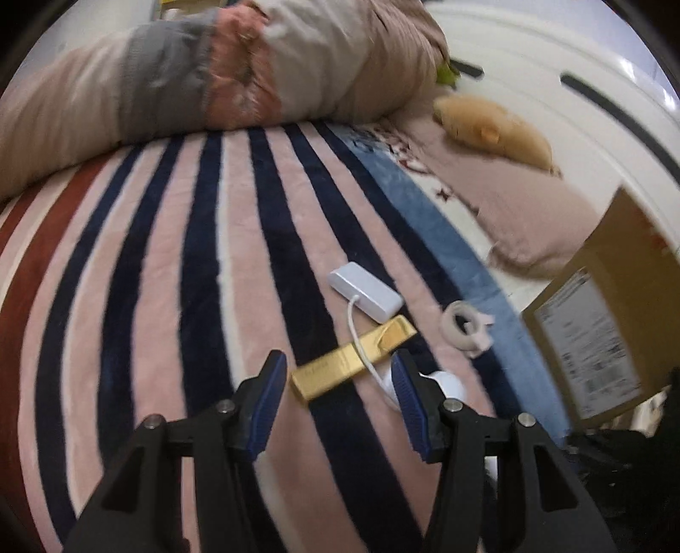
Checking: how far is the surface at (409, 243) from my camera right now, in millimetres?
The surface at (409, 243) sits about 254 mm away.
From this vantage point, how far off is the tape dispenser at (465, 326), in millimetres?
About 196 mm from the camera.
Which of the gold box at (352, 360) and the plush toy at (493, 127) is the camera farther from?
I think the plush toy.
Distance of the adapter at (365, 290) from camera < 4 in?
no
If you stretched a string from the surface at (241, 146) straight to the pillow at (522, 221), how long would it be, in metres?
About 0.401 m.
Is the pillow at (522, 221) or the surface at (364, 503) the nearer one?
Going with the surface at (364, 503).
